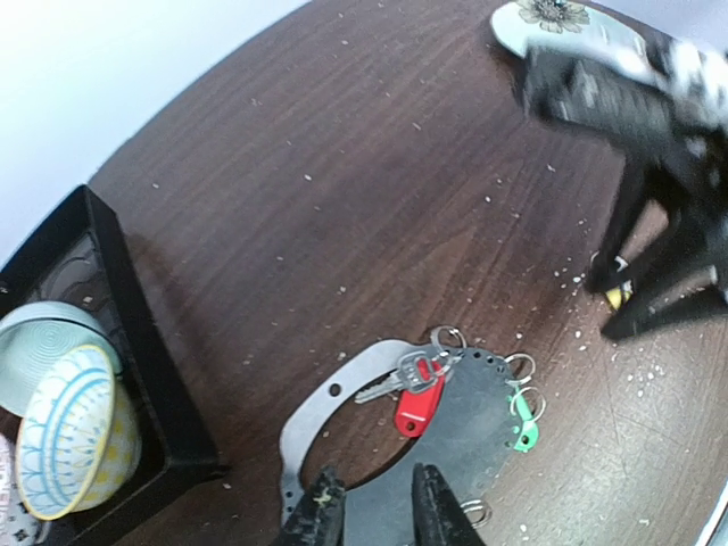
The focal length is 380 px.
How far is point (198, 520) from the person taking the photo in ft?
0.699

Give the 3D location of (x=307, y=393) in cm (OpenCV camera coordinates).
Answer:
(-4.4, 7.1, 24.2)

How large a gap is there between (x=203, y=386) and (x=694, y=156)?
317 mm

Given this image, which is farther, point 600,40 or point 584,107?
point 600,40

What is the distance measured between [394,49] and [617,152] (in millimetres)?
270

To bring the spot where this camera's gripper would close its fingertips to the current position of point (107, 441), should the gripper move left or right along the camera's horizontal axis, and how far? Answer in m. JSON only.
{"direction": "left", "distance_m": 0.149}

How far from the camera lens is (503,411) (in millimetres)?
210

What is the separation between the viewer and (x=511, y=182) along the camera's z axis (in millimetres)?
286

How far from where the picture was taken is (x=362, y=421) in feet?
0.754

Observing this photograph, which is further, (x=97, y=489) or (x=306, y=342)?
(x=306, y=342)

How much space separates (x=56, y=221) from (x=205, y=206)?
162 millimetres

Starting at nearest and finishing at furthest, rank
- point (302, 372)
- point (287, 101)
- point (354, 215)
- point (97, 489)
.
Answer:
point (97, 489), point (302, 372), point (354, 215), point (287, 101)

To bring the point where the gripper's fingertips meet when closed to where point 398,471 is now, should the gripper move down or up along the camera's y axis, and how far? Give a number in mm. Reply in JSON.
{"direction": "down", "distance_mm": 58}

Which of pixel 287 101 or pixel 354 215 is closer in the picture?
pixel 354 215

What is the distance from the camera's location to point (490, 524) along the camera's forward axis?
0.625 feet

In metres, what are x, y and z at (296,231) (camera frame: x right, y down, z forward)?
(-0.062, -0.042, 0.297)

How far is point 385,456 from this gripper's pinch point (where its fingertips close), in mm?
136

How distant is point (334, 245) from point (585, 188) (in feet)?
0.682

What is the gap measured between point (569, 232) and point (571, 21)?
334mm

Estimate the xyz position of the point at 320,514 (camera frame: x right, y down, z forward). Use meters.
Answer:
(-0.011, 0.047, 0.068)

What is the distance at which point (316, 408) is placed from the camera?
236 millimetres

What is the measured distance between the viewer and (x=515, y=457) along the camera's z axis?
0.205 meters

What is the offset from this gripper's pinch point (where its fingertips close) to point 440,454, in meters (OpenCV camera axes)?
(0.038, 0.048, 0.114)

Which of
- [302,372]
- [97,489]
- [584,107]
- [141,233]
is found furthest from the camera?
[141,233]

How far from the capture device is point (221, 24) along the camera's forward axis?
415mm

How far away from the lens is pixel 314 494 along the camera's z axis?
0.075m

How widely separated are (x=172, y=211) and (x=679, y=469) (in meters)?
0.470
